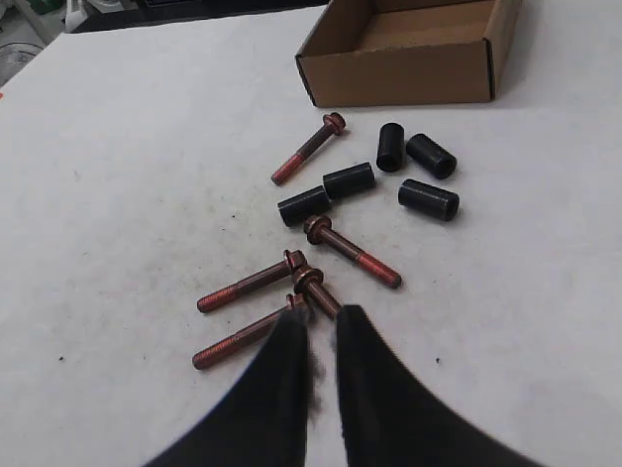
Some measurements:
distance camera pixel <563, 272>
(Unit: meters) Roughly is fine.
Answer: approx. 0.23 m
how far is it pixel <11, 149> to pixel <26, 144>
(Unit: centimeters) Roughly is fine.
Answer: approx. 2 cm
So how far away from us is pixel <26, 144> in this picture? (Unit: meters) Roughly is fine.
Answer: approx. 0.53 m
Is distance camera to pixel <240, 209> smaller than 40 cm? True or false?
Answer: true
